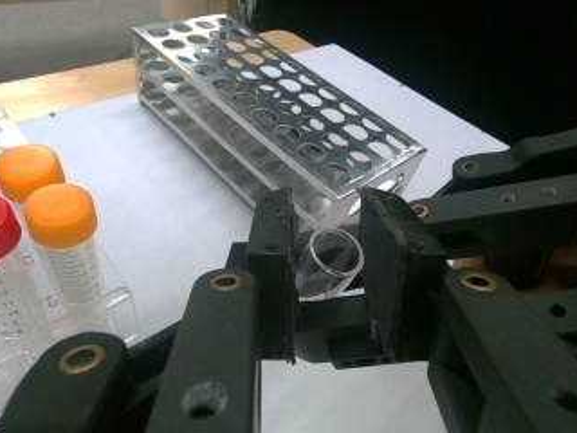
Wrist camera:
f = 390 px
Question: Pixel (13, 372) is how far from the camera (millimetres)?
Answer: 147 mm from the camera.

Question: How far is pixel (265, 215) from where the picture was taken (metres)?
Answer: 0.090 m.

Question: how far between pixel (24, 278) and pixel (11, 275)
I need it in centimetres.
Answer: It's about 0.7 cm.

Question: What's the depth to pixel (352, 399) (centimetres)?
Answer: Close to 22.4 cm.

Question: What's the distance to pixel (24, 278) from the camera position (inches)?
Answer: The depth is 5.2 in.

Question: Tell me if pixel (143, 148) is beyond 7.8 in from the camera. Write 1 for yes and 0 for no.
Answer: 1

